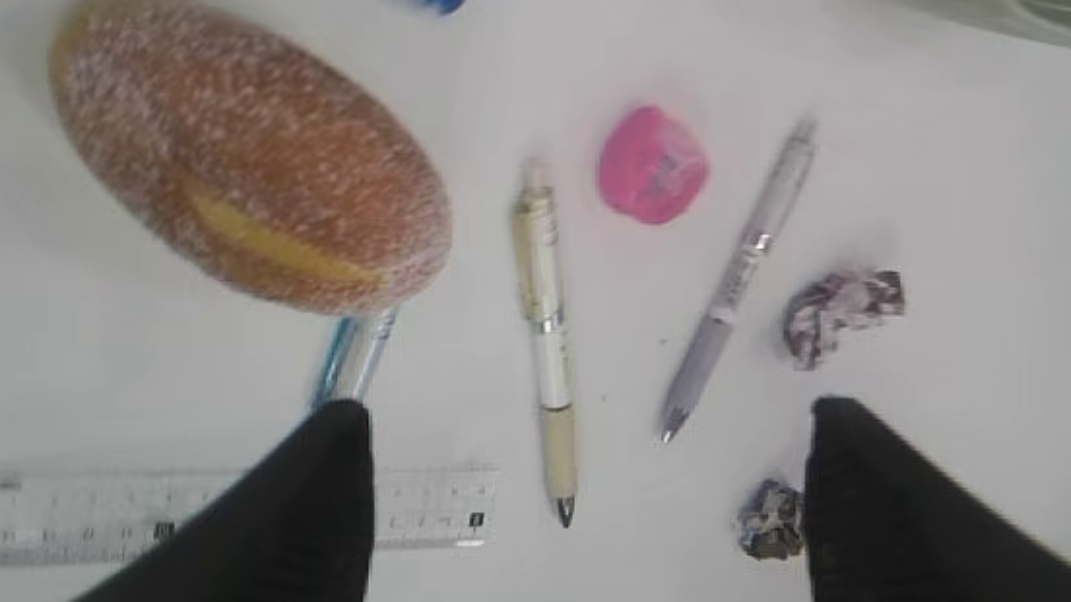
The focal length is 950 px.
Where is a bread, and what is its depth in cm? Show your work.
Position in the image: (251, 154)
Edges: (60, 24), (429, 282)
Apparent size = √((429 − 60)² + (282 − 24)²) = 450 px
Real size ≈ 11.2 cm
Distance = focal length × real size / apparent size = 950 × 11.2 / 450 = 23.6 cm
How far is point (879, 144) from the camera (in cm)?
42.8
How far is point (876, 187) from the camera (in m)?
0.43
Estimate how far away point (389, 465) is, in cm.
33.2
